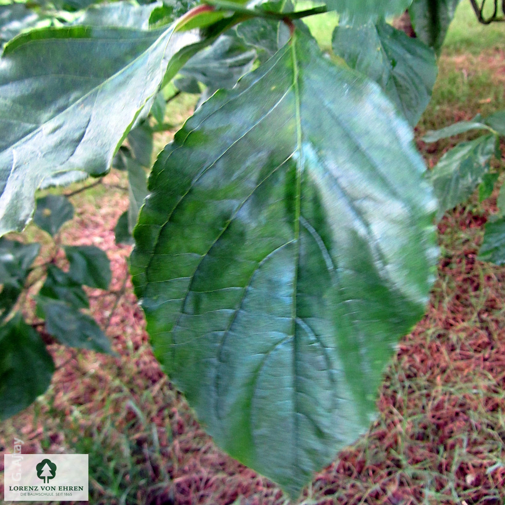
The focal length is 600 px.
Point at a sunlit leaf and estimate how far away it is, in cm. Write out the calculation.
Position in the image: (286, 259)
Edge pixels: (265, 471), (307, 37)
Span in pixels = sqrt((307 - 265)^2 + (471 - 37)^2) = 436 px
Actual span ≈ 11.6 cm
Depth = focal length * actual span / span in pixels = 600 * 11.6 / 436 = 16.0 cm
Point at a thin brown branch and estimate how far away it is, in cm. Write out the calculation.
Position in the image: (83, 188)
Edge pixels: (65, 196), (101, 180)
Span in pixels = sqrt((101 - 65)^2 + (196 - 180)^2) = 39 px
Actual span ≈ 2.4 cm
Depth = focal length * actual span / span in pixels = 600 * 2.4 / 39 = 36.9 cm
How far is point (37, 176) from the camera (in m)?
0.161
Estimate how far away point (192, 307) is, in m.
0.162
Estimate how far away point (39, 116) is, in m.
0.170
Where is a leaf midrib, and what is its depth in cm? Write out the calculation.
Position in the image: (297, 250)
Edge pixels: (294, 32), (297, 469)
Span in pixels = sqrt((297 - 294)^2 + (469 - 32)^2) = 437 px
Actual span ≈ 11.5 cm
Depth = focal length * actual span / span in pixels = 600 * 11.5 / 437 = 15.8 cm
